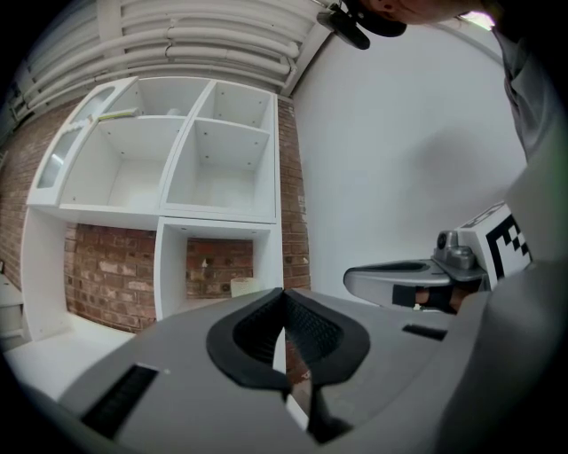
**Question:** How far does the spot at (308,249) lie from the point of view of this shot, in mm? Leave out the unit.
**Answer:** 736

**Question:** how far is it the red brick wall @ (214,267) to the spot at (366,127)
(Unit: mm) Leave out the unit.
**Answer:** 858

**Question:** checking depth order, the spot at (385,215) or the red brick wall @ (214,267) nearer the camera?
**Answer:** spot at (385,215)

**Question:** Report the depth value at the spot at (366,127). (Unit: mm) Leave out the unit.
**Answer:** 420

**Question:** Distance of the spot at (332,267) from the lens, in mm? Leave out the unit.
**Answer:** 578

